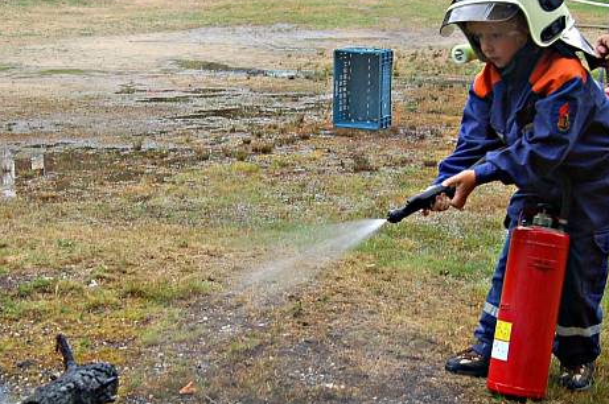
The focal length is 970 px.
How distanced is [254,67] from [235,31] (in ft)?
22.0

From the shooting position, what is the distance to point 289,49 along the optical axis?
2020 centimetres

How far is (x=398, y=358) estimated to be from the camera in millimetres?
4548

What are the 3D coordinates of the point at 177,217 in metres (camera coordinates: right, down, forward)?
(-0.93, 0.11, 7.07)

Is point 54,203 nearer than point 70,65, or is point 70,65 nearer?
point 54,203

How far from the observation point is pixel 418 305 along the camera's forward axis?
5.26m

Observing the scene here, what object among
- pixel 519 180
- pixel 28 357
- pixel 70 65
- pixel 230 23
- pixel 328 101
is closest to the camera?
pixel 519 180

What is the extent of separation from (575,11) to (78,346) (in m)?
26.1

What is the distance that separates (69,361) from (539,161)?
199 centimetres

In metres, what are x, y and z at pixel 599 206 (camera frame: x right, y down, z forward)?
(1.20, 0.02, 3.97)

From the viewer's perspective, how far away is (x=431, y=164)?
351 inches

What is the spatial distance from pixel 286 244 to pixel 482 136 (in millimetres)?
2459

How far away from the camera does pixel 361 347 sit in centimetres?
465

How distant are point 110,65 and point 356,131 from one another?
8.03 m

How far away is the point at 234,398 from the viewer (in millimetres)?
4098

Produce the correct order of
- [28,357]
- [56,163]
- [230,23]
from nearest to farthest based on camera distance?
[28,357]
[56,163]
[230,23]

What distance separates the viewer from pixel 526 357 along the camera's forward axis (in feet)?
13.0

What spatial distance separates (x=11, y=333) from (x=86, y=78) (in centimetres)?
1136

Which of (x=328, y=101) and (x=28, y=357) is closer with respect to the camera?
(x=28, y=357)

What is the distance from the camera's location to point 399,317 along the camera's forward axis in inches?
199

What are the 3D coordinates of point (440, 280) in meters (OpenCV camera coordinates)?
(0.80, 0.46, 5.69)

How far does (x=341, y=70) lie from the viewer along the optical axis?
10.7 meters

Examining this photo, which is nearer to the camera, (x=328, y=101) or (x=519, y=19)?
(x=519, y=19)
